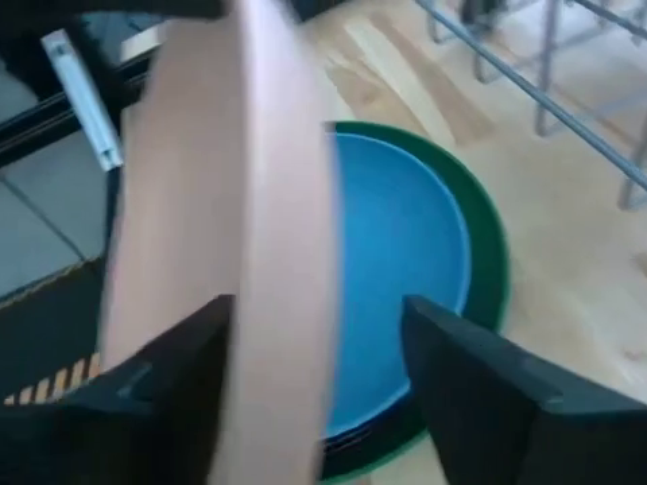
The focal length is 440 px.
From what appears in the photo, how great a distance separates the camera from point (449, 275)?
0.22m

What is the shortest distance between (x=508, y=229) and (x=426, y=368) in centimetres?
21.8

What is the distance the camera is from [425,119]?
36.3 centimetres

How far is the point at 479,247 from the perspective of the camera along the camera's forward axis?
0.24 metres

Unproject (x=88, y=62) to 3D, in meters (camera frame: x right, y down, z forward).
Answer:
(-0.270, -0.207, 0.480)

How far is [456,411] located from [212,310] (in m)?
0.05

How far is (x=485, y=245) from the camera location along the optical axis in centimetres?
24.2

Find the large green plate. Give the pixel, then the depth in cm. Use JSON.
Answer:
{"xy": [485, 288], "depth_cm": 22.7}

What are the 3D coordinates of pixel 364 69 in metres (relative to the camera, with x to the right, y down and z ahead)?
(0.039, -0.168, 0.425)

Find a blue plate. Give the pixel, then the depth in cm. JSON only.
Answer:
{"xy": [402, 271], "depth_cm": 23.7}

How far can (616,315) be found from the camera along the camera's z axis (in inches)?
9.42

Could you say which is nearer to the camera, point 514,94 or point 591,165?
point 591,165

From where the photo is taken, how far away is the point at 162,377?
0.06 meters

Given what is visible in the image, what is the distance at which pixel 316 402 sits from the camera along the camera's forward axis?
0.08 m

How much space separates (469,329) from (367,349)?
13.8 centimetres

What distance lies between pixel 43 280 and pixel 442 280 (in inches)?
70.35

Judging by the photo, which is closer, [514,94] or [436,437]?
[436,437]

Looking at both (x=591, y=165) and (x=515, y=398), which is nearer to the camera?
(x=515, y=398)

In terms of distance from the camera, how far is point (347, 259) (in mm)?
258
